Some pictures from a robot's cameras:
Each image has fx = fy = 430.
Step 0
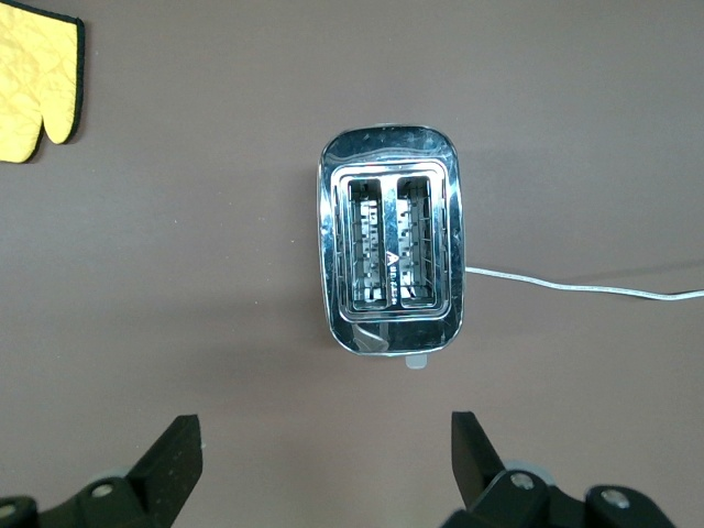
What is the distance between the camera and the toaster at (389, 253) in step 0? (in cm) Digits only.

45.6

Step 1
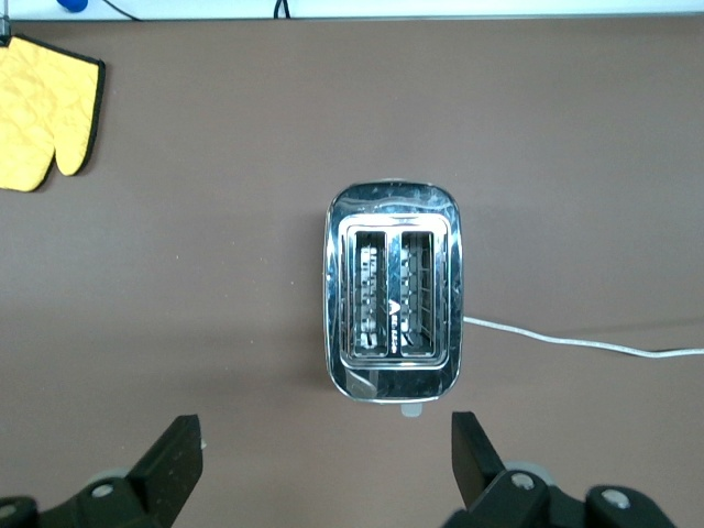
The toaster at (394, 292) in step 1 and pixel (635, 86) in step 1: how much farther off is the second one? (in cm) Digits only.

17.1

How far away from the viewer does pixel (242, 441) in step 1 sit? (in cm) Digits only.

65.5

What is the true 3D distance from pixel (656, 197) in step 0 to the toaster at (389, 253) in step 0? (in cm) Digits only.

43.4

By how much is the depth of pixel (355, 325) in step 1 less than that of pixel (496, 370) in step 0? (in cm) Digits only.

16.2

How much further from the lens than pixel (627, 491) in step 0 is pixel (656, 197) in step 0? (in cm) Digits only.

51.1

